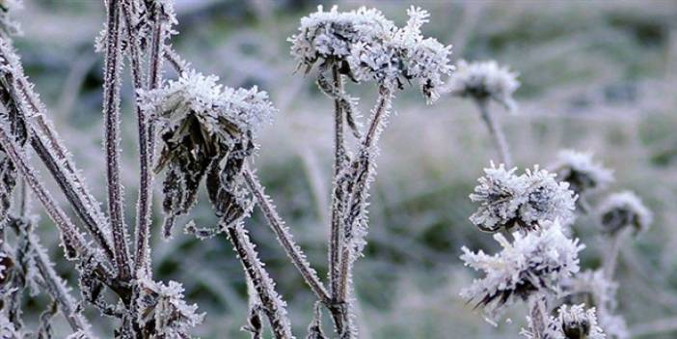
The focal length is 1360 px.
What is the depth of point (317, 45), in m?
0.401
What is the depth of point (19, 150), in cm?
39.4
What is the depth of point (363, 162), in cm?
40.1
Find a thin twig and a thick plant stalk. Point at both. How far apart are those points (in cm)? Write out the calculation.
Thin twig: at (284, 236), depth ≈ 41.4 cm
Thick plant stalk: at (337, 190), depth ≈ 40.7 cm
Gap in the image plane ≈ 2.1 cm
Depth gap = 41.4 - 40.7 = 0.7 cm
Straight-line distance = √(gap in the image plane² + depth gap²) = √(2.1² + 0.7²) = 2.2 cm
